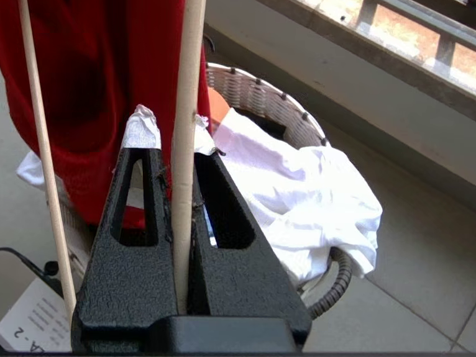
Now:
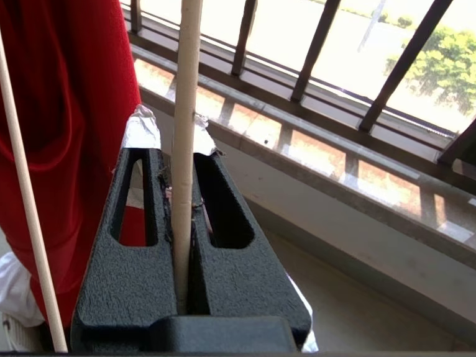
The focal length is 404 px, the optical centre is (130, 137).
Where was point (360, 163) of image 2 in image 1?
[457, 47]
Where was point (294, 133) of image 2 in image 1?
[379, 9]
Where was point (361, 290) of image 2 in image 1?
[418, 186]
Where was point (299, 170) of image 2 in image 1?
[378, 53]
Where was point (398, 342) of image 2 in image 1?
[448, 238]
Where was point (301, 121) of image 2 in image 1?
out of view
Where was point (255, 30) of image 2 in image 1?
out of view
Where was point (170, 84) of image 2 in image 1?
out of view
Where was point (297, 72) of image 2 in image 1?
out of view
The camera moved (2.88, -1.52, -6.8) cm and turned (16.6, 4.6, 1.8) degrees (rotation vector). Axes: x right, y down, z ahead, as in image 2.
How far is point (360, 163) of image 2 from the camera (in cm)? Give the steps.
Match in image 1: (457, 47)
Lens distortion: too large to triangulate
Estimated depth: about 74.8 cm
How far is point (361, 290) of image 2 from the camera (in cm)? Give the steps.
Match in image 1: (418, 186)
Lens distortion: small
Corrected for the turn = (418, 186) rotated by (-16.6, -4.6, -1.8) degrees = (394, 297)
Shift in x = 394 - 361 = 33 px
Pixels from centre = 394 - 130 = 264 px
Depth = (focal length * move right - pixels from centre * move ahead) / shift = (404 * 2.88 - 264 * (-6.8)) / 33 = (1163.52 - (-1795.2)) / 33 = 2958.72 / 33 = 89.7 cm
